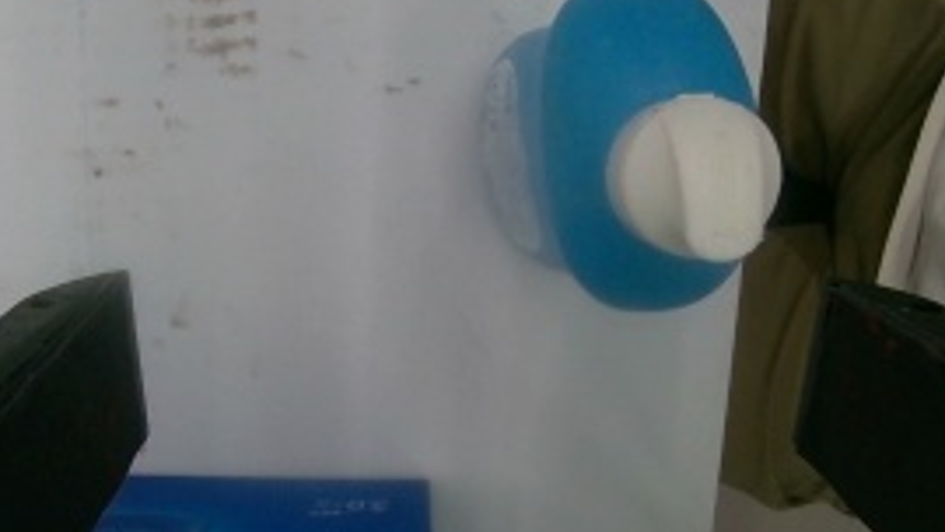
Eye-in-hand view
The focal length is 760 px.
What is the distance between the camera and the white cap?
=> 15 cm.
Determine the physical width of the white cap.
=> 3 cm.
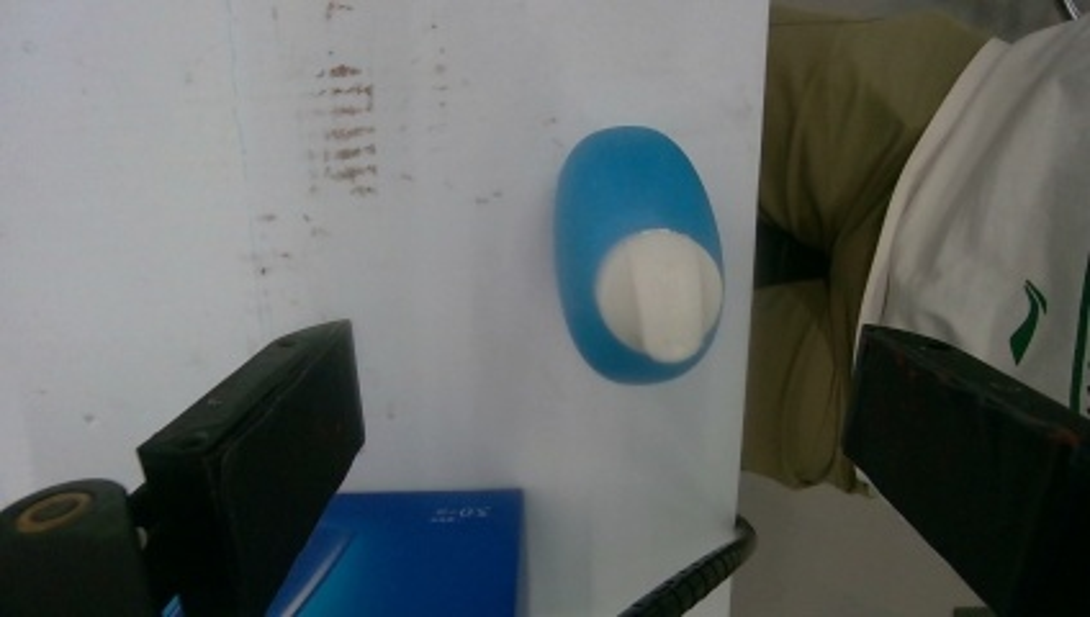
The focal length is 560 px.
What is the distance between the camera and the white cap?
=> 14 cm.
